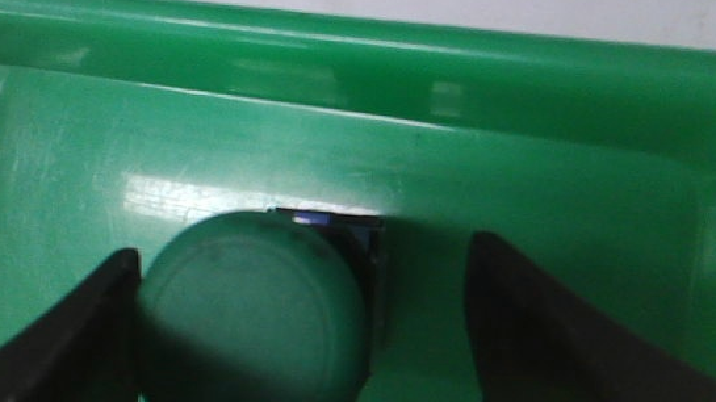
Q: Where is the green button located at <251, 346> left-right relative to the gripper fingers, and how far in centimetres? No need to be exact.
A: 1 to the left
Q: Estimate the camera's range to the green button located at <251, 346>. Report lengths in centimetres. No need to be exact. Digits only.
A: 10
